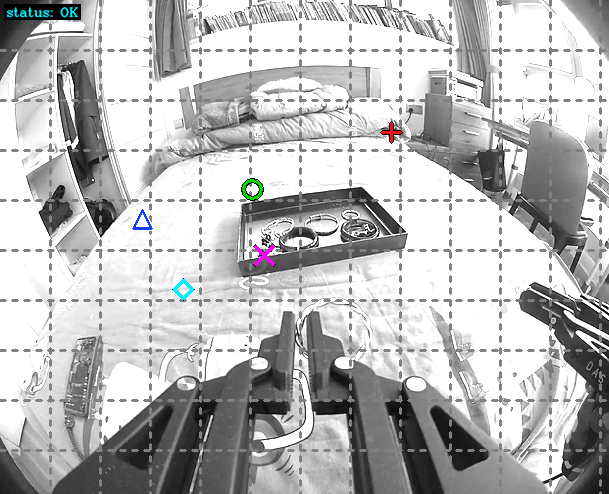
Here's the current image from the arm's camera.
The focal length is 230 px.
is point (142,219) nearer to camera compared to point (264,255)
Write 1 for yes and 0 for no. 0
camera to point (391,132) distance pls 124.7 cm
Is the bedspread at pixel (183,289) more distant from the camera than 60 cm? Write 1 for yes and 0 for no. 0
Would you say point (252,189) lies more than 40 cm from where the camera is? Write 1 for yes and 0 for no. 1
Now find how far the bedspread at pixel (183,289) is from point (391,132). 144.4 cm
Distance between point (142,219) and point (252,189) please 38.2 cm
